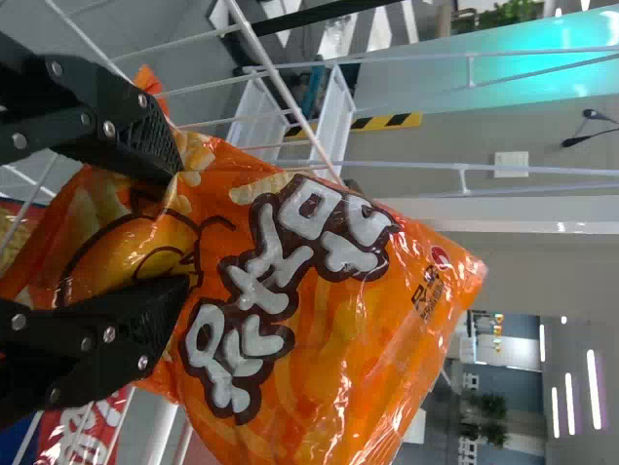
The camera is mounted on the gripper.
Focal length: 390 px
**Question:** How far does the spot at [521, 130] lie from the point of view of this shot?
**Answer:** It's about 5.0 ft away.

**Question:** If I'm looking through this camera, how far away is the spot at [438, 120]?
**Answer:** 5.6 ft.

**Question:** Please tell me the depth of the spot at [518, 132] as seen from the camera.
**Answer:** That's 5.0 ft.

